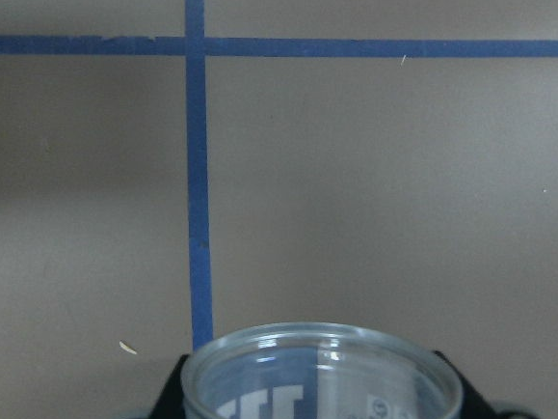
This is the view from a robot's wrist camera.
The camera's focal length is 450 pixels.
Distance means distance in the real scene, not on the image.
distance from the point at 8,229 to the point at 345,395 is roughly 7.2 inches
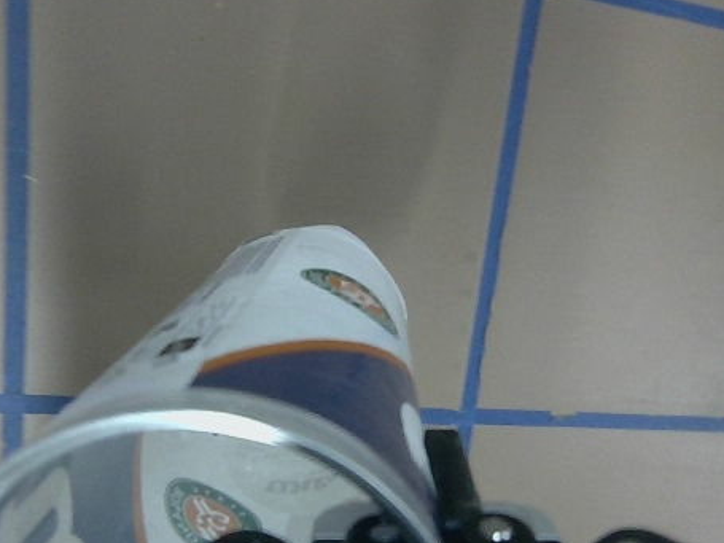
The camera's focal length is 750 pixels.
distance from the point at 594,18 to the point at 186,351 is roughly 12.9 inches
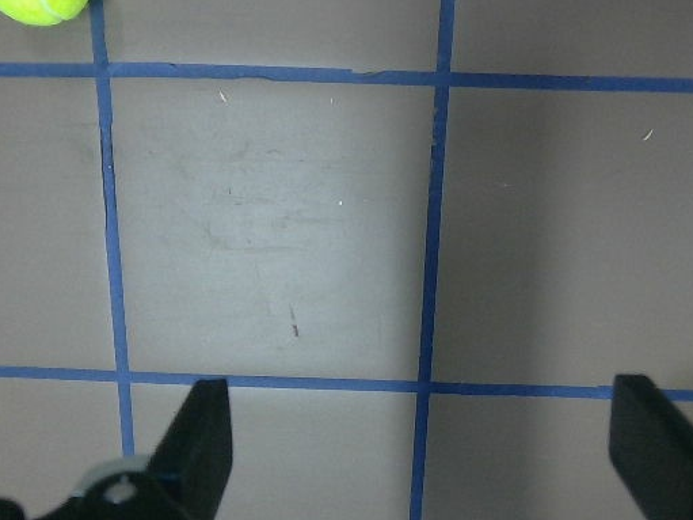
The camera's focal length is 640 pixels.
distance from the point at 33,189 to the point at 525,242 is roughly 14.2 inches
